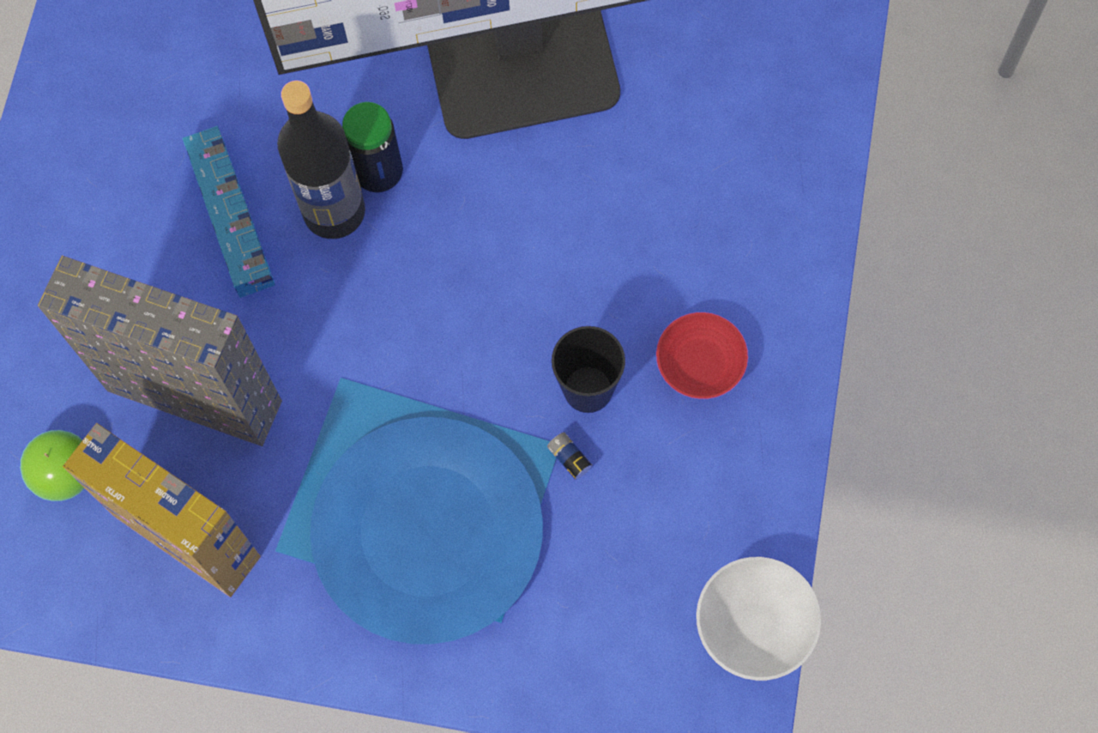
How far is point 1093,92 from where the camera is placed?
3136mm

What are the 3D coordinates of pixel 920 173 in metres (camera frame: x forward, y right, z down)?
(3.093, 0.638, -0.331)

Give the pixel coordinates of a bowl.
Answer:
(758, 618)

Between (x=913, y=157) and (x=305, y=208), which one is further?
(x=913, y=157)

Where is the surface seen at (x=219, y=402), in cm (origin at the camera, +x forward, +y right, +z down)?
(193.8, -35.6, 3.9)

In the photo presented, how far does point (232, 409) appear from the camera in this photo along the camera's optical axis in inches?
76.57

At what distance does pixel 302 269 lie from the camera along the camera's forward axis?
2.138 metres

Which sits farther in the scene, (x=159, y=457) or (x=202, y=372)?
(x=159, y=457)

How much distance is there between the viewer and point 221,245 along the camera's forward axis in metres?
2.109

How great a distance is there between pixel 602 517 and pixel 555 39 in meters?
0.605

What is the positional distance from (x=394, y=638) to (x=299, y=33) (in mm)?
686

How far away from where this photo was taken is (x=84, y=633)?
2.002 m

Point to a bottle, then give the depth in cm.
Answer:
(319, 166), 196.8 cm

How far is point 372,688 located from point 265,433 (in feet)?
1.045

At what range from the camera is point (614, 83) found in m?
2.197

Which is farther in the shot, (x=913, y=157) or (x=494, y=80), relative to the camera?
(x=913, y=157)

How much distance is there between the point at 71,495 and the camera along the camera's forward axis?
201.7 centimetres

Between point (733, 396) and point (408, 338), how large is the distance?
15.16 inches

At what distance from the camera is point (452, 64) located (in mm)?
2210
